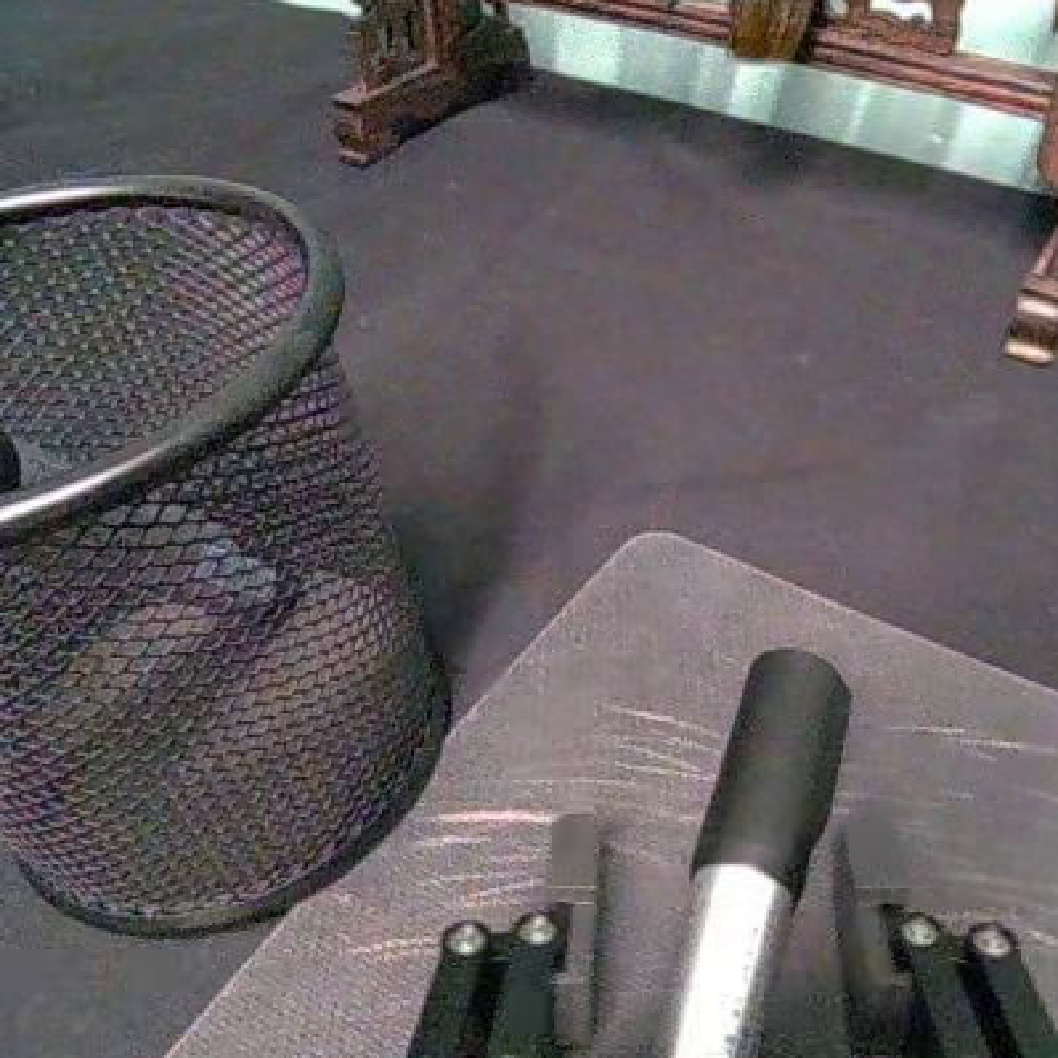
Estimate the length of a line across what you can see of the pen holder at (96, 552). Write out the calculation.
Actual size: about 12.6 cm
Edges: (85, 182), (168, 934)
Size in the image = sqrt((168 - 85)^2 + (934 - 182)^2) = 757 px
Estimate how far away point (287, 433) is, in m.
0.139
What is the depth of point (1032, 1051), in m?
0.119
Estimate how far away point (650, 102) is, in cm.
42.4
